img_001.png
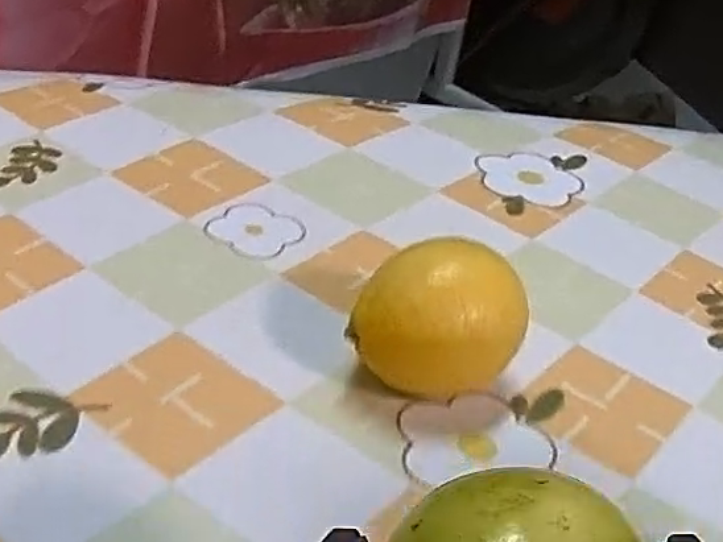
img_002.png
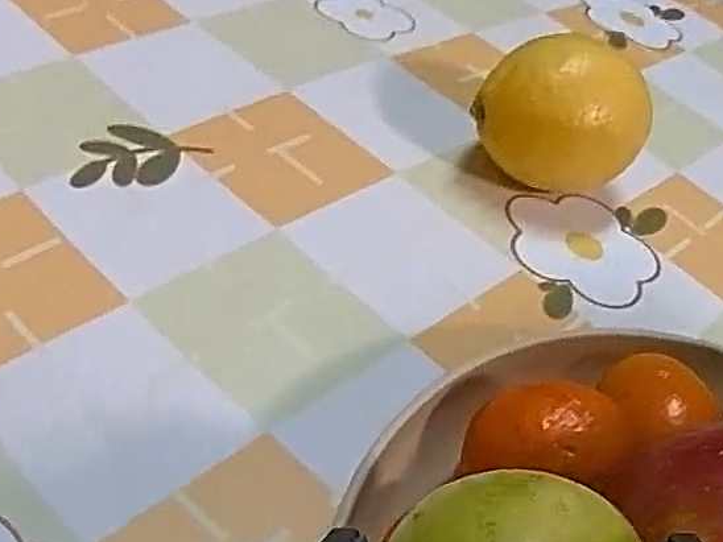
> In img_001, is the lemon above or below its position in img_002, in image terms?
below
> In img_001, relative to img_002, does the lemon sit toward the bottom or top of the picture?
bottom
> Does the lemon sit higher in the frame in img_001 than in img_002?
no
